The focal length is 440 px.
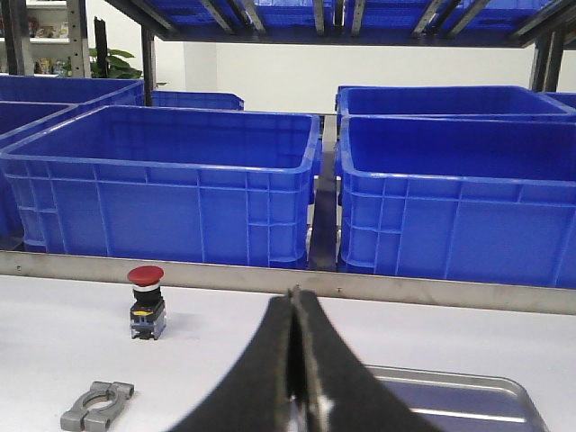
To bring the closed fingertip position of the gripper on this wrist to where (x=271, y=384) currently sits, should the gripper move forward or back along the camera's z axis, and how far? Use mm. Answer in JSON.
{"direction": "back", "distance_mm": 43}

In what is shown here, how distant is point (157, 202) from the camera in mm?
589

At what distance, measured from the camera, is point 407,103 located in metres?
1.087

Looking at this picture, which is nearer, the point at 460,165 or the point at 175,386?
the point at 175,386

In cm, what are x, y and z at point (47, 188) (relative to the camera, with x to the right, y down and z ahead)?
(-31.8, -2.3, 59.8)

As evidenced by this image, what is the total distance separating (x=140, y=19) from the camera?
6.976ft

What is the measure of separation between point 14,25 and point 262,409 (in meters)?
1.543

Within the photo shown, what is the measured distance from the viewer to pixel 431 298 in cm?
58.7

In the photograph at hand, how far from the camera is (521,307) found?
22.72 inches

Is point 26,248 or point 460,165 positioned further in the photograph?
point 460,165

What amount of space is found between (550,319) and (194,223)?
0.470m

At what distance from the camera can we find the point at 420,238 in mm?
567

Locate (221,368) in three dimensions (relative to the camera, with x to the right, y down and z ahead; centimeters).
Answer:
(-6.4, 16.5, 45.1)

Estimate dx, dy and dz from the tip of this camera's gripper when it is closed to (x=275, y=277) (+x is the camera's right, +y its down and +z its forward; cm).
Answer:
(-1.6, 6.6, 48.6)

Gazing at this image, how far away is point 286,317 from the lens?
0.098 metres

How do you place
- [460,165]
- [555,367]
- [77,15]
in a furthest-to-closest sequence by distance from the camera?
[77,15], [460,165], [555,367]

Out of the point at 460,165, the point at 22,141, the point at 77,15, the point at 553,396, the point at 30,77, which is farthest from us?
the point at 77,15

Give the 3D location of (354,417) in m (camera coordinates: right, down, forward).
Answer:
(0.010, 0.030, 0.064)

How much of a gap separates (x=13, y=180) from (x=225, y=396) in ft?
2.097

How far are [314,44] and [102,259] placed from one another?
6.602 ft

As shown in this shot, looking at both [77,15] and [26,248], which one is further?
[77,15]

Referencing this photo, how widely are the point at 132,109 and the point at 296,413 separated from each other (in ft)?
2.761

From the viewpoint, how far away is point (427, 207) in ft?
1.797

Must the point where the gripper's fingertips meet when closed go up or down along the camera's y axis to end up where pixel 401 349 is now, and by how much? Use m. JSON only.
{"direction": "down", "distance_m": 0.127}

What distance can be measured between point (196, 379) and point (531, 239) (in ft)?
1.396

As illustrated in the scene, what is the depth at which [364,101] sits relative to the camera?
109.2 centimetres

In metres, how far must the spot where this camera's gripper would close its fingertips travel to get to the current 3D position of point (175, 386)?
0.355
